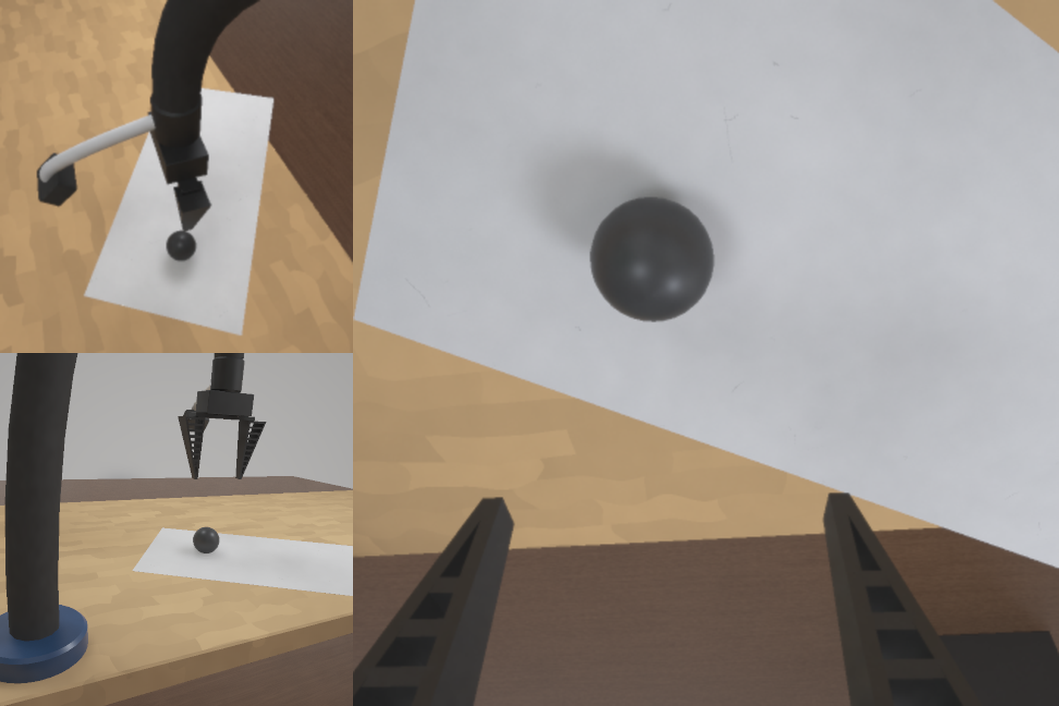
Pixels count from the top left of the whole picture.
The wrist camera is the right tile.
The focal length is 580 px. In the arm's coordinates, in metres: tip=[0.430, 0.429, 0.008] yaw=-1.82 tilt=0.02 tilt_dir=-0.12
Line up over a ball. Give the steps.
Ball: pixel (652, 259)
Spot straight below the gripper: (679, 295)
Gap right in the picture ≈ -0.008 m
Gap up in the picture ≈ 0.012 m
Picture right, in the arm's axes = (cos(yaw), sin(yaw)) = (cos(-1.82), sin(-1.82)) = (-0.247, -0.969)
Picture up, in the arm's axes = (-sin(yaw), cos(yaw)) = (0.969, -0.247)
Move = gap right × picture right + gap up × picture up = -0.008 × (-0.247, -0.969) + 0.012 × (0.969, -0.247) = (0.014, 0.005) m
Target = tip + move = (0.430, 0.429) + (0.014, 0.005) = (0.444, 0.434) m
Distance to move = √(0.014² + 0.005²) = 0.015 m
Lined up already (within 0.02 m)? 0.015 < 0.02, so yes
